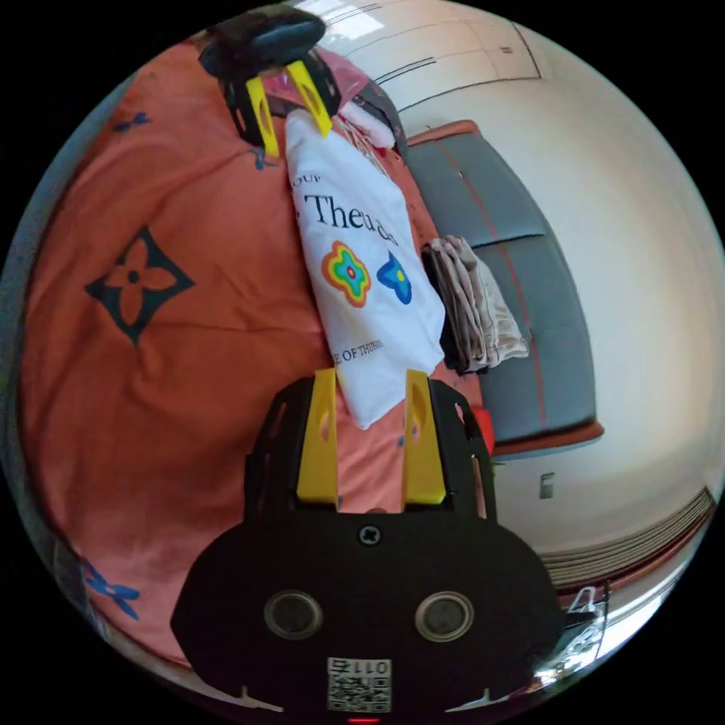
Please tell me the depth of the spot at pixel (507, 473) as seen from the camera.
1051 millimetres

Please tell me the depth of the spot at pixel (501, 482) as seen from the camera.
1068 millimetres

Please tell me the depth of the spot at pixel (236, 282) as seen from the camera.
130 millimetres

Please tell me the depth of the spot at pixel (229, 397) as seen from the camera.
118 millimetres

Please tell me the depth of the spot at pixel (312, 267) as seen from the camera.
173 millimetres

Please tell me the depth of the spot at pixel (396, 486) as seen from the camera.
249 millimetres

